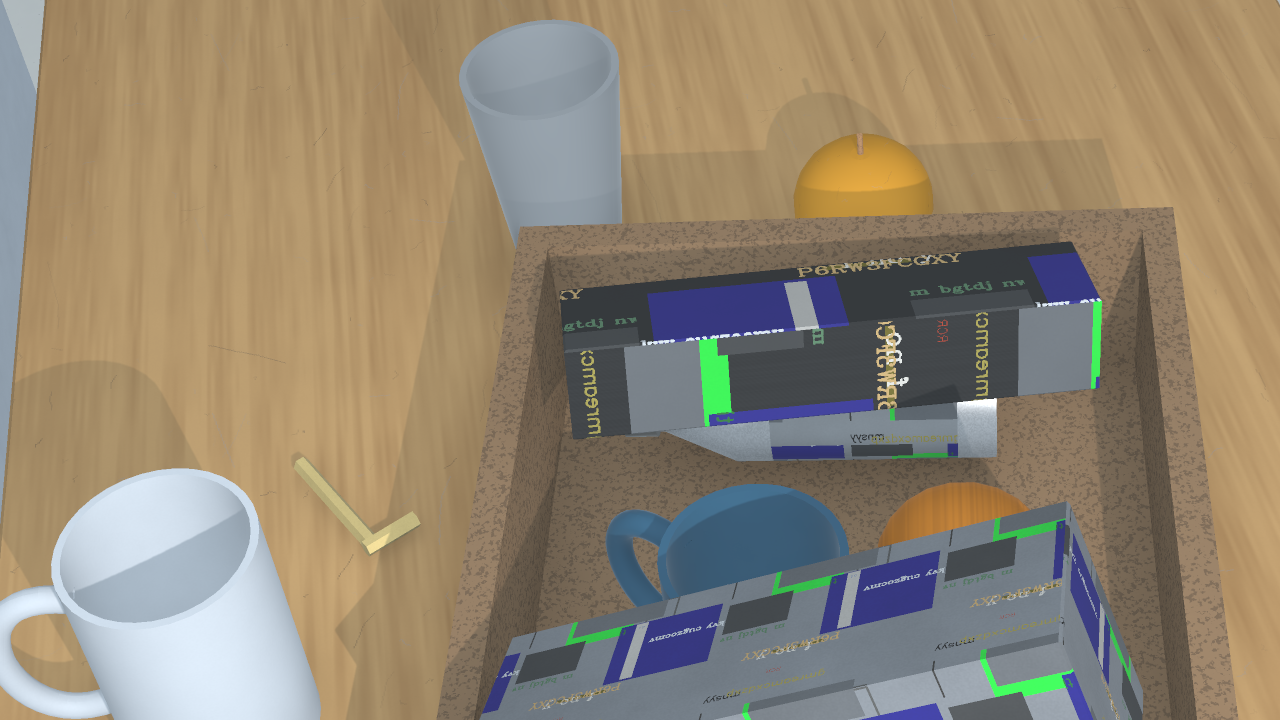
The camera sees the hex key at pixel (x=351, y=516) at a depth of 36.5 in.
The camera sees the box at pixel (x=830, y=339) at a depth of 32.9 in.
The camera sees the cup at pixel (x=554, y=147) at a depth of 37.6 in.
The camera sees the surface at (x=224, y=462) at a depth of 38.0 in.
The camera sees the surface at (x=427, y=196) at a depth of 42.2 in.
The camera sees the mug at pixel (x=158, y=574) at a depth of 33.5 in.
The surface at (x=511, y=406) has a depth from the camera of 34.0 in.
